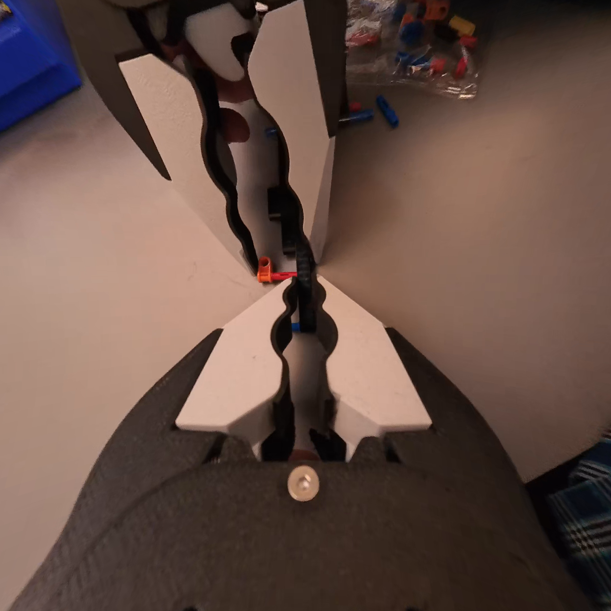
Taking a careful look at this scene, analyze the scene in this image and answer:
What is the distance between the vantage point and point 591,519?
4.04 inches

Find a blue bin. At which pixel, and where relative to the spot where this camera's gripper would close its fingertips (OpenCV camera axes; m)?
[29,66], offset (-0.211, -0.168, 0.045)

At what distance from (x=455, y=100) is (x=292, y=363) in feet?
0.640

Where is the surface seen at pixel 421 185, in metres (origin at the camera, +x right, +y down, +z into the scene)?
(0.070, -0.073, 0.156)

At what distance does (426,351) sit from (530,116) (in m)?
0.155

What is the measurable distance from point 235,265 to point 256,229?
0.089 ft

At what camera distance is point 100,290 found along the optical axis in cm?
18.1

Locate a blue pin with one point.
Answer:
(296, 327)

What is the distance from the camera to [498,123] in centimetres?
15.5

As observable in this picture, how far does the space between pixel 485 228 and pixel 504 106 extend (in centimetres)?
8.3

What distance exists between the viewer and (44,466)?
15.9cm

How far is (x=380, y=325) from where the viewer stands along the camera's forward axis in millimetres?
96

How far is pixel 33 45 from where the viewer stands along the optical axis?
18.8 centimetres

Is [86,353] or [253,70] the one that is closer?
[253,70]

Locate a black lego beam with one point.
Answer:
[306,298]

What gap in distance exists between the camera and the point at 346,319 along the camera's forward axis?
9.9 centimetres

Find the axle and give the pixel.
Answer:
(284,275)

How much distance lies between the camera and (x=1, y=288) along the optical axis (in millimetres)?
197

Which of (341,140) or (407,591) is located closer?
(407,591)

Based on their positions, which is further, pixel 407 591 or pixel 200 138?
pixel 200 138

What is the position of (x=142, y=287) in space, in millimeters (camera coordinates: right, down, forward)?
(-111, -12, 175)

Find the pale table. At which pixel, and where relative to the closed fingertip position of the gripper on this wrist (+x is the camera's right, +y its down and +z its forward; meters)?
[463,231], offset (0.089, -0.026, -0.007)
